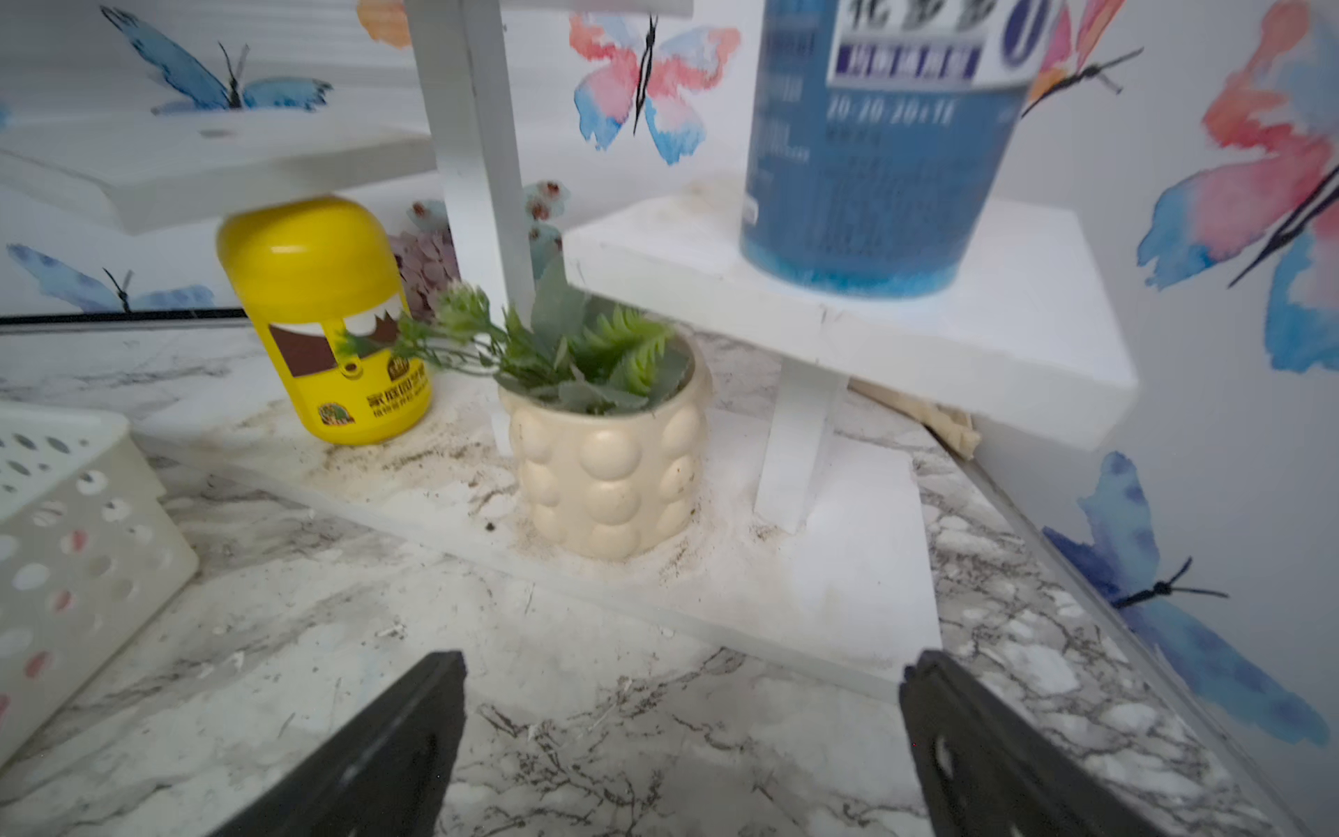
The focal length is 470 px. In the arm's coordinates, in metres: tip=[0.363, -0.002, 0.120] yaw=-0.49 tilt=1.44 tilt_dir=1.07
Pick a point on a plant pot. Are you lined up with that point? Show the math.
Plant pot: at (610, 479)
Going straight down, the gripper lands: below the picture
Gap right in the picture: about -0.026 m
Gap up in the picture: about 0.100 m
Picture right, in the arm's axes = (cos(yaw), sin(yaw)) = (cos(-0.49), sin(-0.49)) = (0.882, -0.471)
Picture up, in the arm's axes = (-sin(yaw), cos(yaw)) = (0.471, 0.882)
Move = gap right * picture right + gap up * picture up = -0.026 * (0.882, -0.471) + 0.100 * (0.471, 0.882) = (0.024, 0.100) m
New position = tip + move = (0.363, -0.002) + (0.024, 0.100) = (0.387, 0.098) m
Distance to move = sqrt(0.024^2 + 0.100^2) = 0.103 m
Lined up (within 0.02 m)? 0.103 >= 0.02, so no
